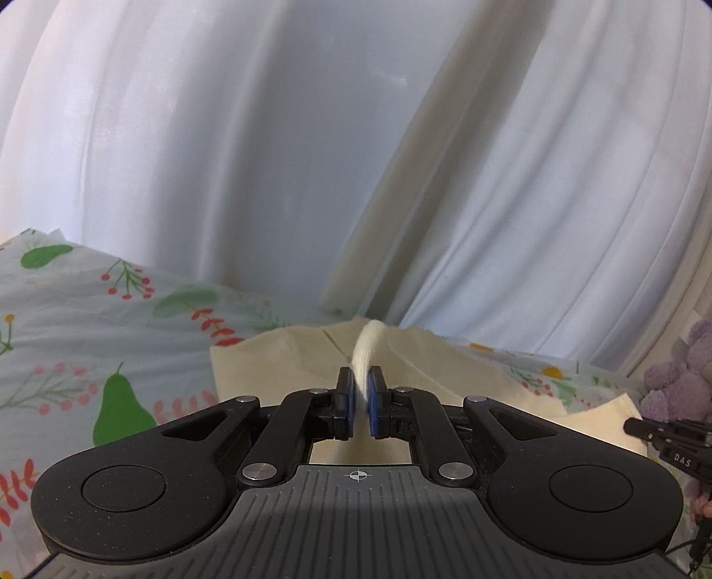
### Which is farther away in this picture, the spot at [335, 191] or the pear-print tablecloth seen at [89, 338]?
The spot at [335, 191].

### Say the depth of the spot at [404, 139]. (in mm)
About 352 millimetres.

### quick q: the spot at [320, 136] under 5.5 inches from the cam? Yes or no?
No.

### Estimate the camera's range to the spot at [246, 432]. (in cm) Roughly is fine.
About 8 centimetres.

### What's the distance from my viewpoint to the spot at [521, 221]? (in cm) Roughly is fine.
About 46 centimetres.

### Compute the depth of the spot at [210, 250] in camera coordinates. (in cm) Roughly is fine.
About 41 centimetres.

